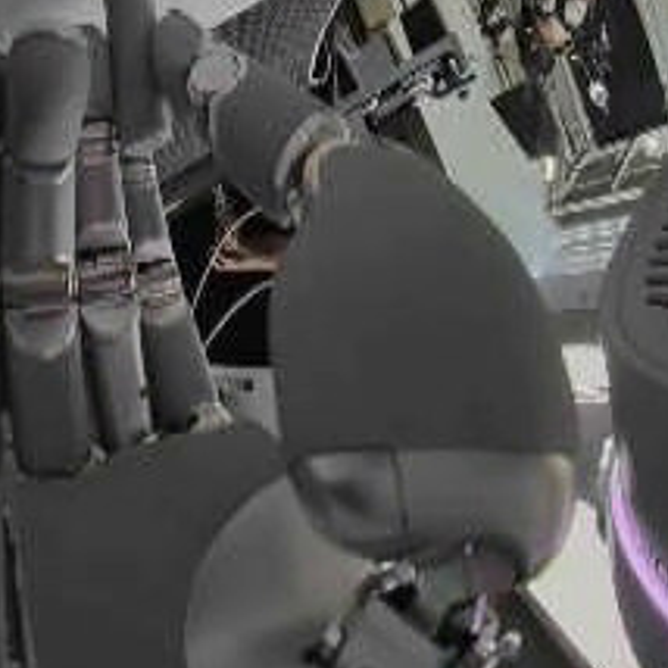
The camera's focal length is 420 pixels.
Say whether the point at [138, 73] is located less than 20 centimeters from the camera that shot this. Write 1 for yes and 0 for no. 1
Work out how far the point at [138, 45] is from the camera's viewpoint. (in cm) Leave out the unit. 8.8
In three-dimensional space, how far apart are the point at [138, 45] and the point at [507, 104]? (in cm) Leave out the unit. 328.5
distance from camera to the point at [507, 104]? (in cm) Leave out the unit. 281.6
